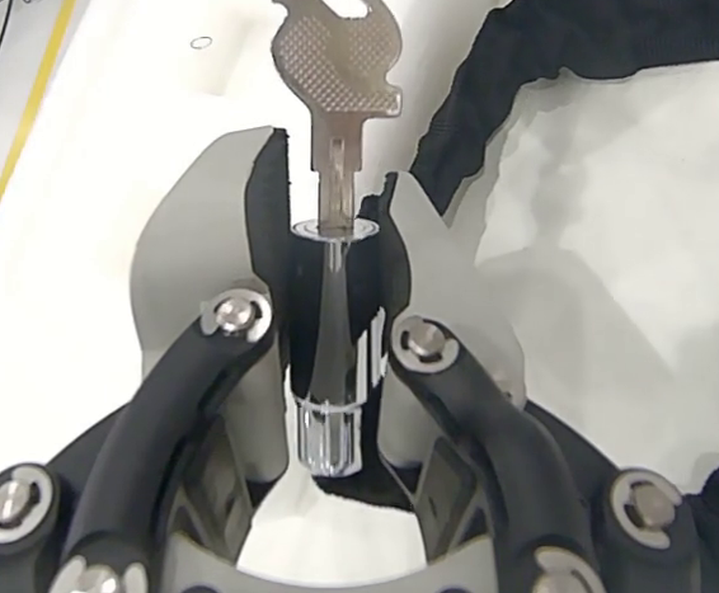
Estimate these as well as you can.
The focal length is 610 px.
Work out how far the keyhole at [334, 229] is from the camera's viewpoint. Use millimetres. 119 millimeters
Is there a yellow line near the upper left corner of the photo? Yes, there is.
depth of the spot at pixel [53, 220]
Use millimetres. 286 millimeters
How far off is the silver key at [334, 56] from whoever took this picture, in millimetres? 113 millimeters
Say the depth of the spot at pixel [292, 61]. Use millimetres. 111 millimeters
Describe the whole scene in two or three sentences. A two-jawed gripper with grey and black parts is positioned around a shiny metal cylinder that has a key sticking out of its top. The background is mostly a bright white surface, with a black fabric-like strip at the upper right and a yellow line at the upper left.
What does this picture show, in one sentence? It shows a robotic gripper's jaws on either side of a shiny lock cylinder with a metal key inserted in it.
